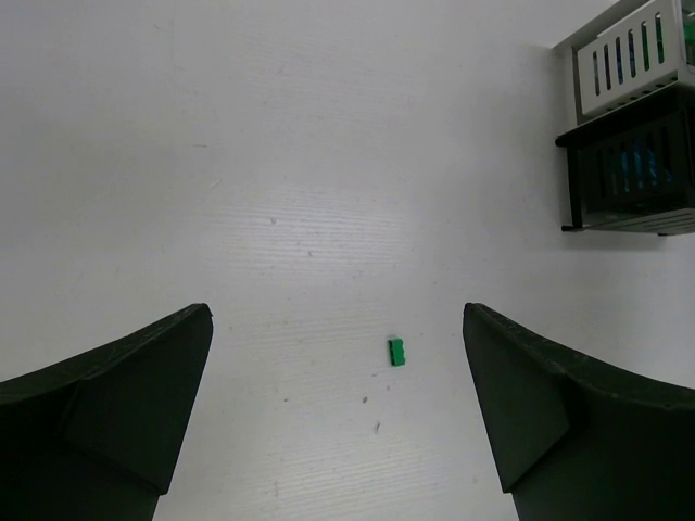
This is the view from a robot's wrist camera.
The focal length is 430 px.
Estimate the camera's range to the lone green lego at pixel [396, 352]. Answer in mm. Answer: The lone green lego at pixel [396, 352] sits about 381 mm away.
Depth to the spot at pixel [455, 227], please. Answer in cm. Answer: Depth: 42.1 cm.
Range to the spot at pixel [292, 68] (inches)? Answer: It's about 14.6 in away.
